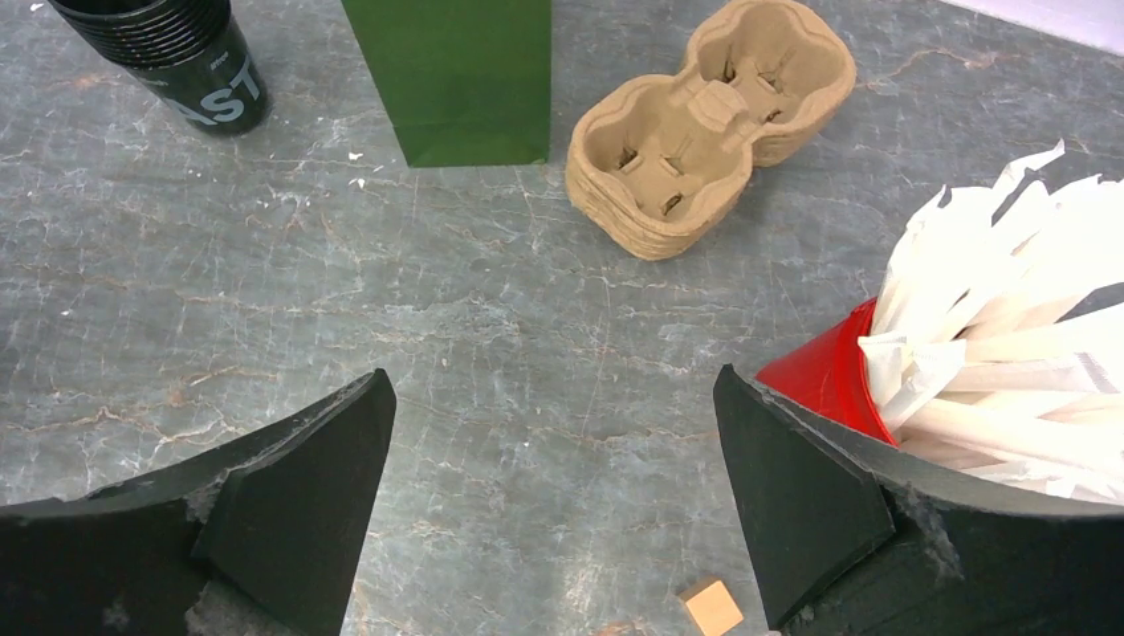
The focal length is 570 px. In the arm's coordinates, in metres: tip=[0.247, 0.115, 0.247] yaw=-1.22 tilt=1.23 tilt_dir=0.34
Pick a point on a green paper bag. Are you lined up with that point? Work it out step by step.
Green paper bag: pixel (455, 52)
Spot straight below the gripper: (544, 467)
Error right in the image ≈ -0.056 m
Error up in the image ≈ 0.223 m
Image right, in the arm's axes = (cos(yaw), sin(yaw)) = (cos(-1.22), sin(-1.22)) = (0.344, -0.939)
Image up, in the arm's axes = (-sin(yaw), cos(yaw)) = (0.939, 0.344)
Move = error right · image right + error up · image up = -0.056 · (0.344, -0.939) + 0.223 · (0.939, 0.344) = (0.190, 0.129) m
Goal = tip + move = (0.247, 0.115) + (0.190, 0.129) = (0.437, 0.244) m
Length of the move = √(0.190² + 0.129²) = 0.230 m
Lined up (within 0.02 m)? 0.230 ≥ 0.02, so no
